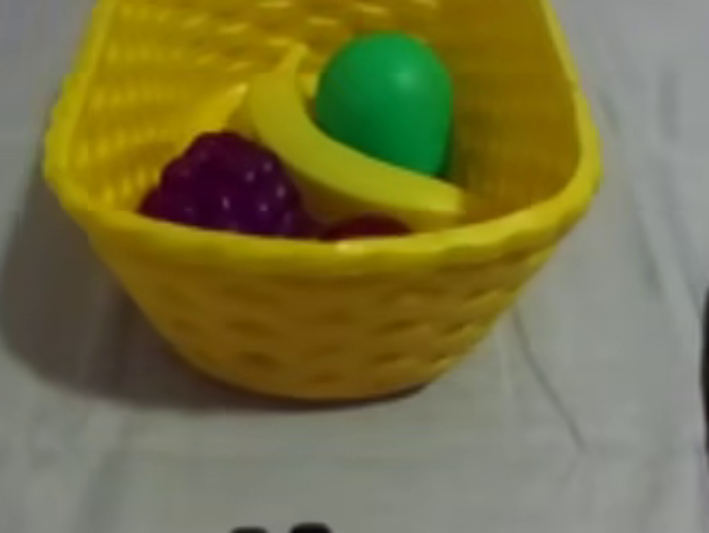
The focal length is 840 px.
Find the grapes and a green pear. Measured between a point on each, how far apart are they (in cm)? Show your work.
Grapes: at (226, 183), depth ≈ 32.2 cm
Green pear: at (387, 97), depth ≈ 36.7 cm
Difference across the image ≈ 8.8 cm
Depth difference = 36.7 - 32.2 = 4.5 cm
Distance = sqrt(difference across the image^2 + depth difference^2) = sqrt(8.8^2 + 4.5^2) = 9.9 cm
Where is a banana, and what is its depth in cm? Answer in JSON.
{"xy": [340, 162], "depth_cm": 36.1}
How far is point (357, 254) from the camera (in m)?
0.24
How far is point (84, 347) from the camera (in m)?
0.36
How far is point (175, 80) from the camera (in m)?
0.42
